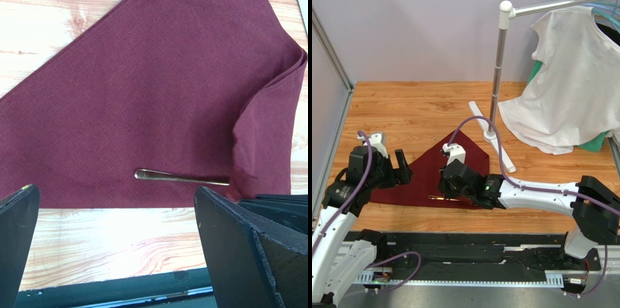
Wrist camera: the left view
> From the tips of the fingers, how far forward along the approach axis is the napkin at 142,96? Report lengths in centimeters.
17.8 centimeters
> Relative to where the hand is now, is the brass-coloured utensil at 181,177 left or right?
Right
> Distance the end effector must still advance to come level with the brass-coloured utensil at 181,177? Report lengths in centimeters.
11.8 centimeters
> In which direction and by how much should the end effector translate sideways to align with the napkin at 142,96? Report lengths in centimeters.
Right by 2.7 centimeters
